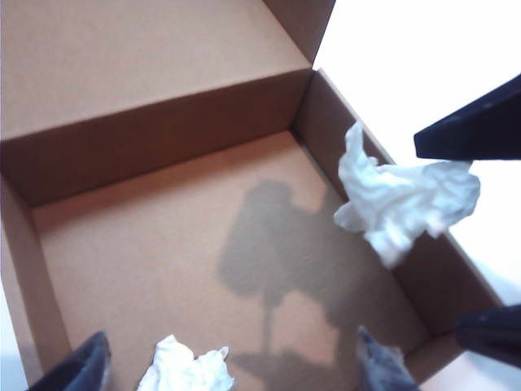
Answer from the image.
the paper box at (163, 245) horizontal offset from tool tip - Left: 0.057 m.
forward gap from the gripper tips along the gripper's axis to the paper box at (163, 245) - 0.122 m.
